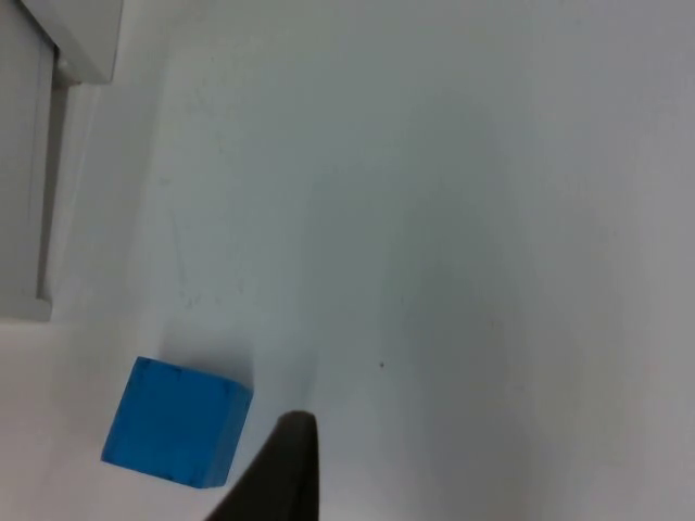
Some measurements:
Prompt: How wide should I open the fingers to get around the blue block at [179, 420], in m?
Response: 0.060 m

